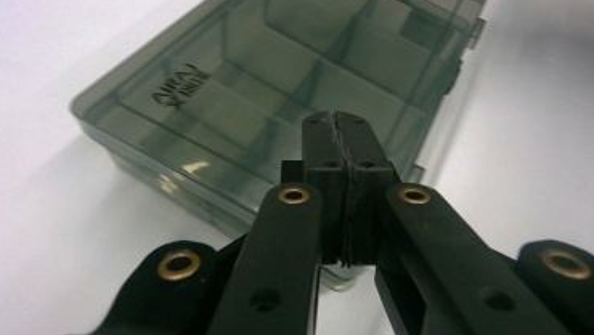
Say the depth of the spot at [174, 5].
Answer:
24.8 centimeters.
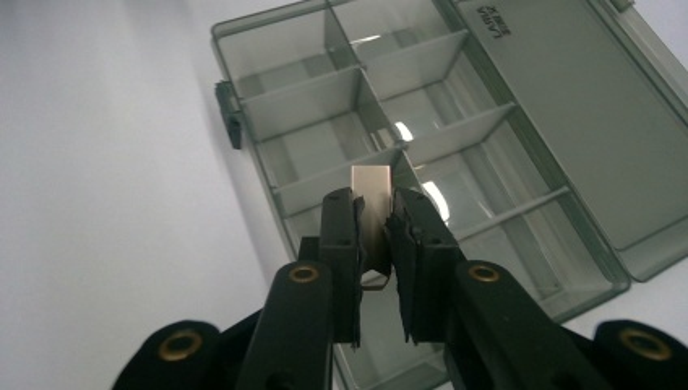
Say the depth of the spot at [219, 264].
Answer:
18.3 centimeters.
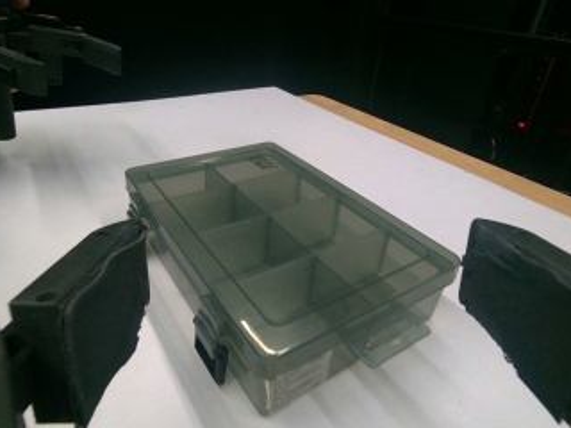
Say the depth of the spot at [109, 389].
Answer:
18.4 centimeters.
